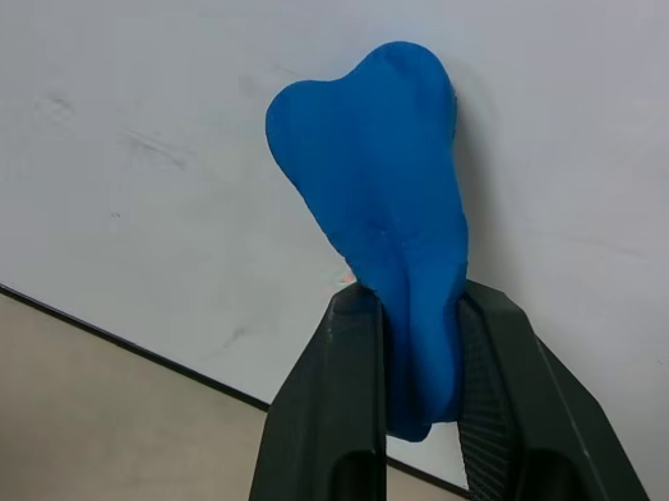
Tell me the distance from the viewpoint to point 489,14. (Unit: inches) 3.6 inches
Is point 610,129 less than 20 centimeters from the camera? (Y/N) Y
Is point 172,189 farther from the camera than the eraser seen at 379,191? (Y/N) Y
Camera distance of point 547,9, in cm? 8.8 centimeters
